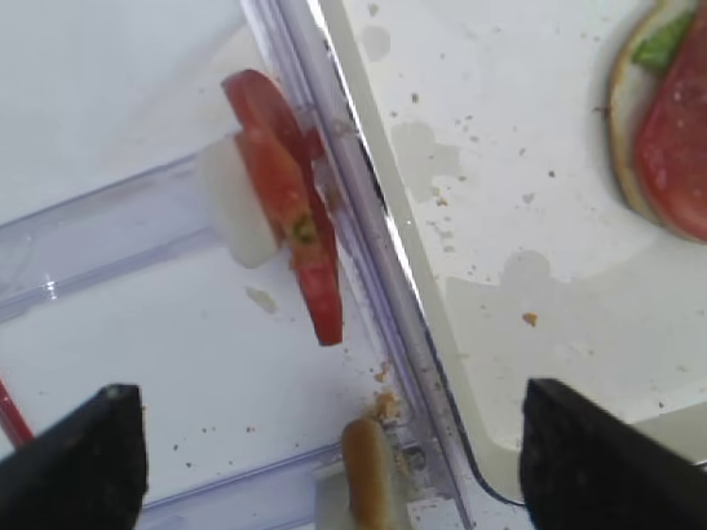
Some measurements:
<question>Is the standing tomato slices located at (288, 194) on the gripper's line, within 0.01 m? (Y/N)</question>
<answer>N</answer>
<question>How far in the gripper's pointing direction does the standing tomato slices located at (288, 194) lie beyond the fingertips?</question>
<answer>around 0.083 m</answer>
